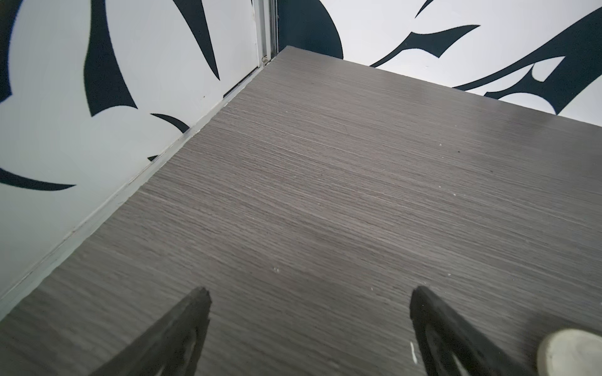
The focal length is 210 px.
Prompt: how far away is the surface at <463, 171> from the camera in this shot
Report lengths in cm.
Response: The surface at <463, 171> has a depth from the camera of 23.2 cm.

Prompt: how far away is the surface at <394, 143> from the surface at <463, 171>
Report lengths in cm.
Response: The distance of the surface at <463, 171> from the surface at <394, 143> is about 7.9 cm.

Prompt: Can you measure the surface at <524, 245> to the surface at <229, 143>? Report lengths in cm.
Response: The surface at <524, 245> and the surface at <229, 143> are 29.1 cm apart.

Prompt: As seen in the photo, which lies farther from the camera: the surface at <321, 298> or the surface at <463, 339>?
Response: Ranking the surface at <321, 298> and the surface at <463, 339> by depth, the farther comes out as the surface at <321, 298>.

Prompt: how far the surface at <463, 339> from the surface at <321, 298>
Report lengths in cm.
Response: The Euclidean distance from the surface at <463, 339> to the surface at <321, 298> measures 9.0 cm.

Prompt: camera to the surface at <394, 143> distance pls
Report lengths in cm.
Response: By my estimate, the surface at <394, 143> is 25.2 cm from the camera.

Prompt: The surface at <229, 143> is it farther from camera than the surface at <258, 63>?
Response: No.

